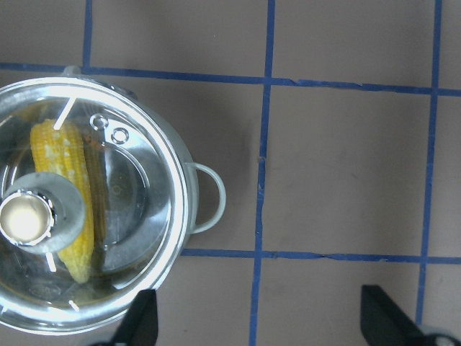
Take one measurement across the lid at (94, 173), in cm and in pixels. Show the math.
Real size ≈ 23.3 cm
Edges: (94, 82), (94, 327)
Size in the image = 327 - 82 = 245 px
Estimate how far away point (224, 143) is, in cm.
45.3
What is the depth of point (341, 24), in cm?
45.6
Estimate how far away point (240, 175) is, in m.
0.456
